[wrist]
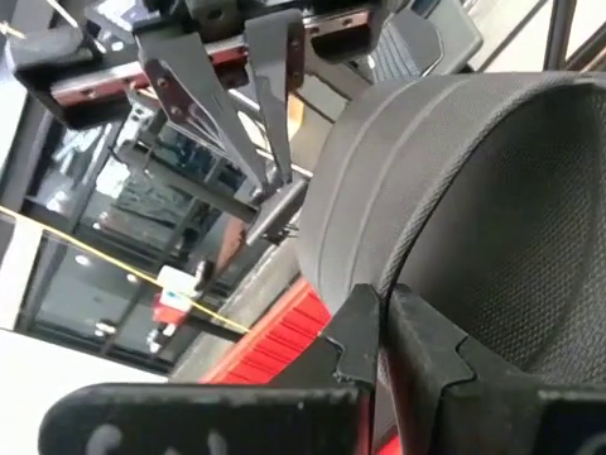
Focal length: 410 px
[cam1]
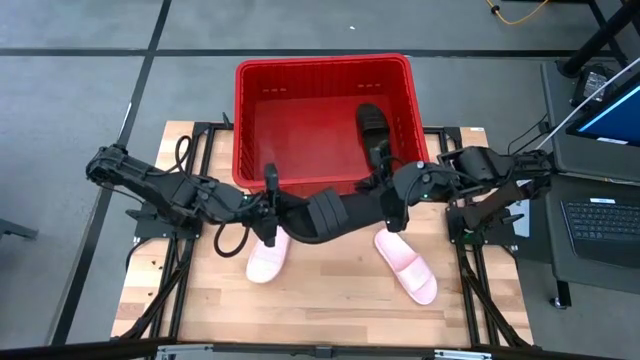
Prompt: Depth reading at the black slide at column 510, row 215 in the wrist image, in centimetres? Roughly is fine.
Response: 12

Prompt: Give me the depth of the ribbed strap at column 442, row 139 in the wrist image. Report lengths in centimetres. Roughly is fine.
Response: 10

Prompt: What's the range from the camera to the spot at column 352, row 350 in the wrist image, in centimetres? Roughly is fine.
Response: 7

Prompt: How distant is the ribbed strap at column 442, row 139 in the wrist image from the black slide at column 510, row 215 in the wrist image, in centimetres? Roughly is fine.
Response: 4

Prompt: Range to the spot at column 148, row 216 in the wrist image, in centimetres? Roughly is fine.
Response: 426

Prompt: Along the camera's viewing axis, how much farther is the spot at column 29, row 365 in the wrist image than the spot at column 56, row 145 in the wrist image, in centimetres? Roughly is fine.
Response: 73

